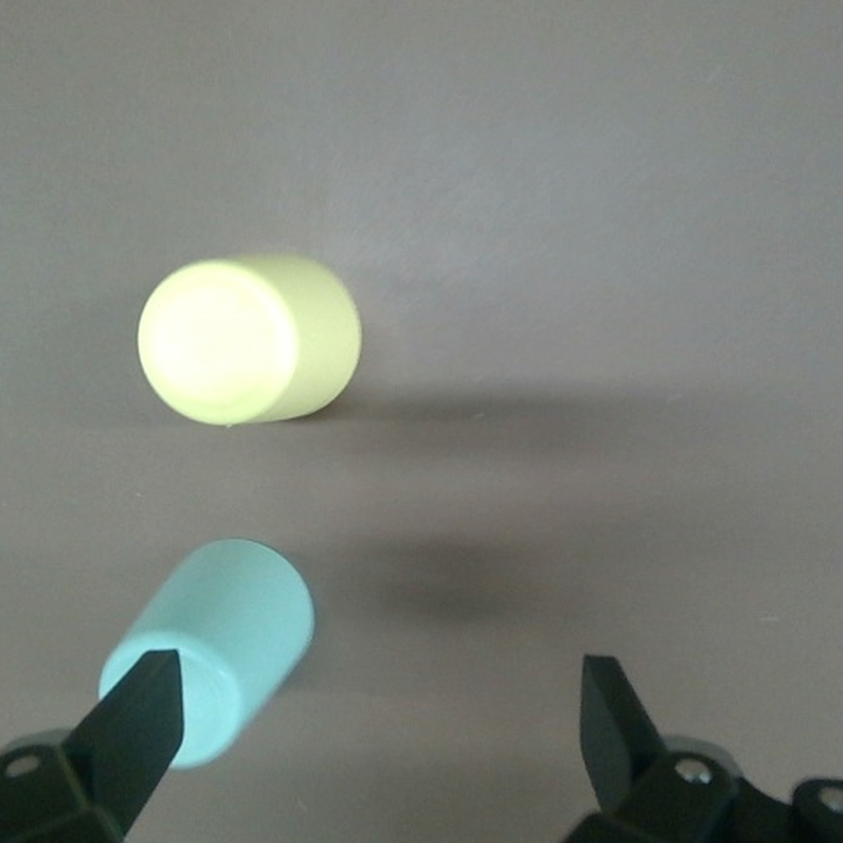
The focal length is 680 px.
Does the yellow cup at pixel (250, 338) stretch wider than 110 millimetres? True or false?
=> false
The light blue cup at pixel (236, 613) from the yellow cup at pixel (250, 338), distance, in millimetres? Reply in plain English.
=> Measured point to point, the light blue cup at pixel (236, 613) and the yellow cup at pixel (250, 338) are 118 millimetres apart.
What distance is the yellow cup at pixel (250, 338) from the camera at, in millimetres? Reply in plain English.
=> The depth of the yellow cup at pixel (250, 338) is 231 millimetres.
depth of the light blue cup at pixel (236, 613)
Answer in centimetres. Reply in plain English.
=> The estimated depth of the light blue cup at pixel (236, 613) from the camera is 27.8 centimetres.
